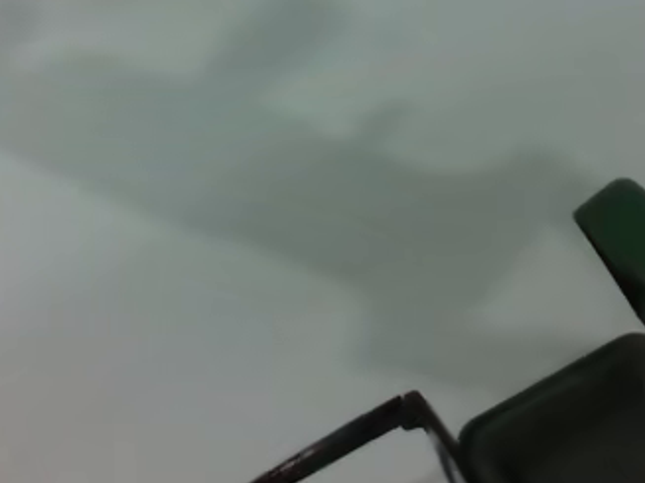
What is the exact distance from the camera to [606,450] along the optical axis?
0.319m

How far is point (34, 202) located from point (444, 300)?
0.584 feet

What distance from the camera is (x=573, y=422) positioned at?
32.8 centimetres

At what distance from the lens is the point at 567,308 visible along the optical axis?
1.223ft

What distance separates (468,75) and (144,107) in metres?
0.136

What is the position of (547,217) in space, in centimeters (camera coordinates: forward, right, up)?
(40.1, 7.6, 0.8)

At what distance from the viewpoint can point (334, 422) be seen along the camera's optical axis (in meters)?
0.366

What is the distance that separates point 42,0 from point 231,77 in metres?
0.137

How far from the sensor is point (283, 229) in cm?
42.7

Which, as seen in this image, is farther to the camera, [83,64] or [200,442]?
[83,64]

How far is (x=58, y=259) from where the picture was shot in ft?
1.458

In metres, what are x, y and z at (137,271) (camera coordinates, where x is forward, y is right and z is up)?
(0.430, -0.066, -0.010)

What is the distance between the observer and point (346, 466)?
0.354 m

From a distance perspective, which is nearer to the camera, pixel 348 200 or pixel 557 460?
pixel 557 460

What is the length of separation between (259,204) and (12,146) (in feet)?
0.407

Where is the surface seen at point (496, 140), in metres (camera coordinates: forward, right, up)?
(0.433, 0.063, 0.037)

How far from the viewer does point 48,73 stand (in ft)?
1.747

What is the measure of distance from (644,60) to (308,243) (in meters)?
0.146

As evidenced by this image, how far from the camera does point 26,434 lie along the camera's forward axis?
1.288 ft

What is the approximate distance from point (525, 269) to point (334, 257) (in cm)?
6.6
